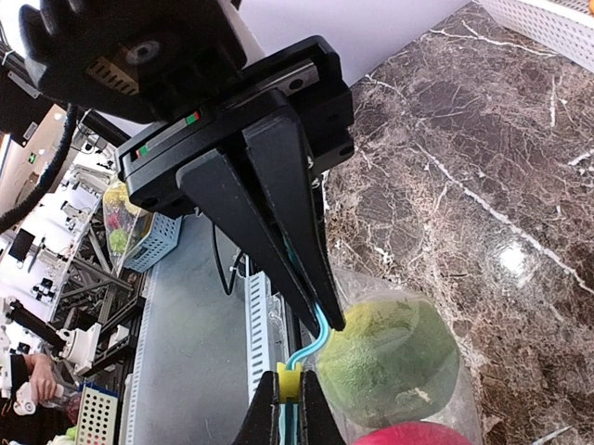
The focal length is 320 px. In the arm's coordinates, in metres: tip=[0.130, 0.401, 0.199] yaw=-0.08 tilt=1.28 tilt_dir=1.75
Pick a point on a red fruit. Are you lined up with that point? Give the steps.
Red fruit: pixel (411, 433)
Where the gripper would land if lowered straight down: (375, 402)
Offset right in the picture ≈ 0.011 m
Offset up in the picture ≈ -0.018 m
Picture right, in the arm's axes = (cos(yaw), sin(yaw)) = (cos(-0.08), sin(-0.08)) = (0.997, -0.080)
Picture up, in the arm's axes = (-sin(yaw), cos(yaw)) = (0.080, 0.997)
Move = offset right × picture right + offset up × picture up = 0.011 × (0.997, -0.080) + (-0.018) × (0.080, 0.997) = (0.010, -0.019) m
Target = tip + move = (0.130, 0.401) + (0.010, -0.019) = (0.140, 0.382) m
Length of the move = √(0.010² + (-0.019)²) = 0.021 m
Lined up (within 0.02 m)? 0.021 ≥ 0.02, so no
